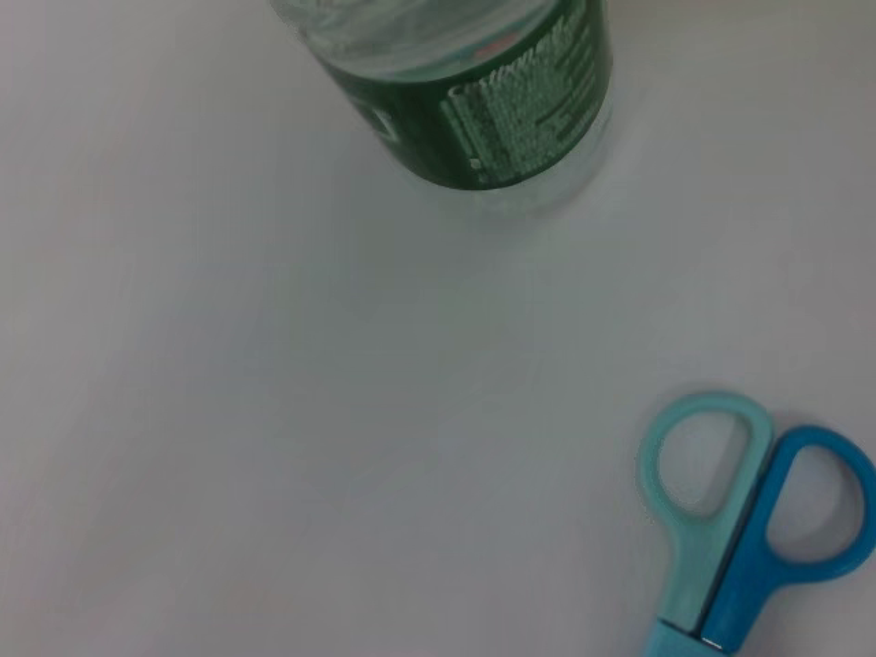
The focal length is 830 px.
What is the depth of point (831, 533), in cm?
18.6
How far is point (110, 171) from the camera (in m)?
0.254
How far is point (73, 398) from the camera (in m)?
0.242
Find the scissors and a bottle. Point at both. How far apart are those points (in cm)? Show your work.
Scissors: at (726, 574), depth: about 18.4 cm
Bottle: at (479, 92), depth: about 14.9 cm
Offset across the image: about 11.1 cm
Depth offset = 18.4 - 14.9 = 3.5 cm
Straight-line distance = sqrt(offset across the image^2 + depth offset^2) = sqrt(11.1^2 + 3.5^2) = 11.6 cm
